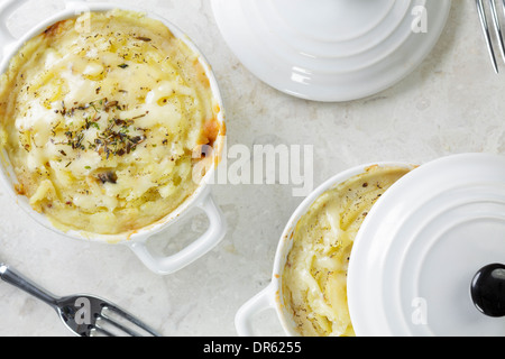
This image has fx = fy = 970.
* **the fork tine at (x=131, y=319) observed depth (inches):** 17.7
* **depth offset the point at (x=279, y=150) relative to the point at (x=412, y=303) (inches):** 3.0
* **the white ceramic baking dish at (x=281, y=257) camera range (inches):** 16.6
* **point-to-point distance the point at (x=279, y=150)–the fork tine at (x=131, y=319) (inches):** 4.1
